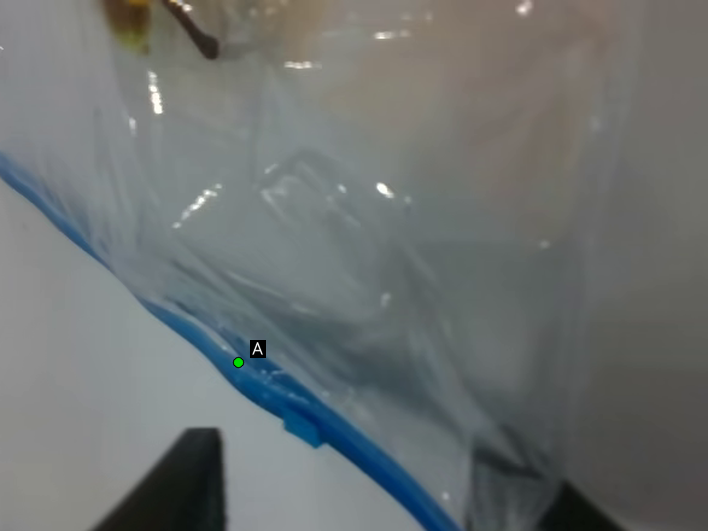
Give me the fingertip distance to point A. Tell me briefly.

From the end effector fingertips to point A it is 3.3 inches.

